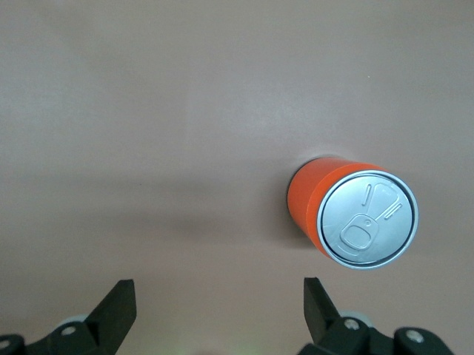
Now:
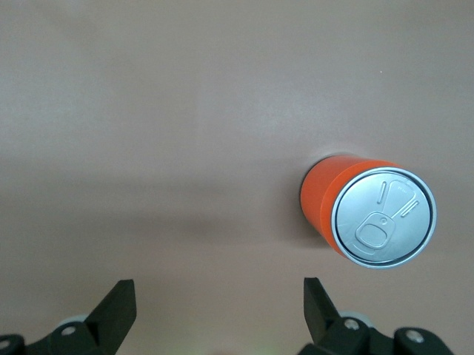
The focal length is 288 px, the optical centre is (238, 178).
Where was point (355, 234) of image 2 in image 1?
[340, 235]
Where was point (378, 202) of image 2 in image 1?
[363, 204]
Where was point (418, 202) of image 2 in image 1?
[401, 205]
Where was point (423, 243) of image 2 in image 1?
[405, 245]
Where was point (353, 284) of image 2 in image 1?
[337, 284]
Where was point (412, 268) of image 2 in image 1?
[394, 269]
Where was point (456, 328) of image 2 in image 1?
[434, 327]
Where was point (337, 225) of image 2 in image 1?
[322, 227]
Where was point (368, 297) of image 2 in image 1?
[351, 297]
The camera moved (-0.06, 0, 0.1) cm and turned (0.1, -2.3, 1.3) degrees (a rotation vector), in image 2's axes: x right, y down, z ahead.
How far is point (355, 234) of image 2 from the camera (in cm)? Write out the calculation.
Same point in image 1: (340, 235)
Lens distortion: small
With the camera's turn undone = (340, 235) rotated by (-0.1, 2.3, -1.3) degrees = (355, 234)
Disparity in x = 355 - 355 = 0 px, too small to triangulate
Estimated depth: about 44.9 cm
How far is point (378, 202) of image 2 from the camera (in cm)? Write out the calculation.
Same point in image 1: (363, 204)
Lens distortion: small
With the camera's turn undone = (363, 204) rotated by (-0.1, 2.3, -1.3) degrees = (378, 202)
Disparity in x = 378 - 378 = 0 px, too small to triangulate
Estimated depth: about 43.9 cm
